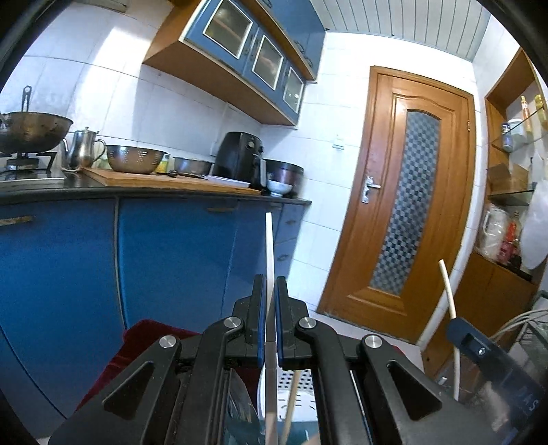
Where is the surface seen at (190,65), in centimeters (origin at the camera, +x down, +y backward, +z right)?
(-72.9, -67.7, -37.2)

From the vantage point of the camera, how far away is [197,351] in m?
0.067

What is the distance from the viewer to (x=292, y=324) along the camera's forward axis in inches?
3.27

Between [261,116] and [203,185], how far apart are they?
1067 millimetres

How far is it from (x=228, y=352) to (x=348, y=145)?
4.937ft

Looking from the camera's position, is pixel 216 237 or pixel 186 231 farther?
pixel 216 237

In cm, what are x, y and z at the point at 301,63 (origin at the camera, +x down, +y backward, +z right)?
(-113.7, -111.2, 18.9)

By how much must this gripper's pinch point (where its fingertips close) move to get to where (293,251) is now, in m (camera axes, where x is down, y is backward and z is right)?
(0.134, -1.412, 0.147)

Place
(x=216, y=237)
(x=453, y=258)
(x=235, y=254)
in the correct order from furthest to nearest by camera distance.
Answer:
(x=453, y=258)
(x=235, y=254)
(x=216, y=237)

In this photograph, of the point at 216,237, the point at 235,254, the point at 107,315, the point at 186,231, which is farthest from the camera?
the point at 235,254

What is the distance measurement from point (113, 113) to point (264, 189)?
86.6 cm

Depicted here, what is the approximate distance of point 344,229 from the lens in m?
1.388

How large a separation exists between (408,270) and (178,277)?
1.377 meters

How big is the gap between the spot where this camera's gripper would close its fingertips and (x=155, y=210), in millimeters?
447

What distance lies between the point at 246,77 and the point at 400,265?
146.2cm

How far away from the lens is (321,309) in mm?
1510

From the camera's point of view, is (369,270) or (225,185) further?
(369,270)

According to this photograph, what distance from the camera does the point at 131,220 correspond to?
40.6cm

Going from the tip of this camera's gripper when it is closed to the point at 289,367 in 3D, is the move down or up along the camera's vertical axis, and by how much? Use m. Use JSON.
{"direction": "down", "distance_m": 0.018}

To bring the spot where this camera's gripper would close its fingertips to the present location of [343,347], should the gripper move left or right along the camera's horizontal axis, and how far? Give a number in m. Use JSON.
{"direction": "right", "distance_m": 0.027}

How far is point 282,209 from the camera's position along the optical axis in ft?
3.750

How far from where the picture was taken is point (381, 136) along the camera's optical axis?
120.9 centimetres

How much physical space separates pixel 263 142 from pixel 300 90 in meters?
0.520

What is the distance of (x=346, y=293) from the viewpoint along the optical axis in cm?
141.5

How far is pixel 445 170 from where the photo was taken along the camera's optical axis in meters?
1.026

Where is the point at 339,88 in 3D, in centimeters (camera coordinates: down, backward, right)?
(-106.1, -128.9, 50.0)

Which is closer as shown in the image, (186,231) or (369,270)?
(186,231)
